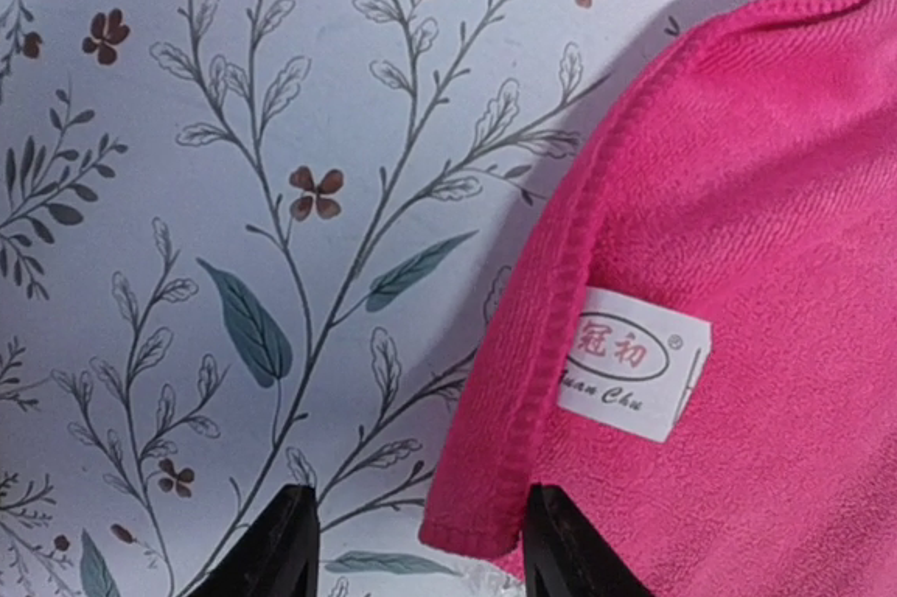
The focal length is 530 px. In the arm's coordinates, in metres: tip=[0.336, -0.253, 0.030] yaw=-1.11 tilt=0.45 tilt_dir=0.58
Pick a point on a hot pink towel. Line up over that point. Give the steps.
Hot pink towel: pixel (743, 198)
Going straight down, the gripper lands at: (423, 486)
Gap right in the picture ~ 0.074 m
Gap up in the picture ~ 0.061 m
Picture right, in the arm's axes = (cos(yaw), sin(yaw)) = (cos(-1.11), sin(-1.11)) = (0.445, -0.896)
Picture up, in the arm's axes = (-sin(yaw), cos(yaw)) = (0.896, 0.445)
Move = gap right * picture right + gap up * picture up = 0.074 * (0.445, -0.896) + 0.061 * (0.896, 0.445) = (0.088, -0.039) m
Goal = tip + move = (0.336, -0.253) + (0.088, -0.039) = (0.424, -0.292) m
Distance to move = sqrt(0.088**2 + (-0.039)**2) = 0.096 m
Lined up before moving (within 0.02 m)? 0.096 >= 0.02, so no
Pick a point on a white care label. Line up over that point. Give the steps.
White care label: pixel (636, 358)
Going straight down, the gripper lands at: (423, 486)
Gap right in the picture ~ 0.042 m
Gap up in the picture ~ 0.028 m
Picture right, in the arm's axes = (cos(yaw), sin(yaw)) = (cos(-1.11), sin(-1.11)) = (0.445, -0.896)
Picture up, in the arm's axes = (-sin(yaw), cos(yaw)) = (0.896, 0.445)
Move = gap right * picture right + gap up * picture up = 0.042 * (0.445, -0.896) + 0.028 * (0.896, 0.445) = (0.044, -0.025) m
Goal = tip + move = (0.336, -0.253) + (0.044, -0.025) = (0.380, -0.278) m
Distance to move = sqrt(0.044**2 + (-0.025)**2) = 0.051 m
Lined up before moving (within 0.02 m)? 0.051 >= 0.02, so no
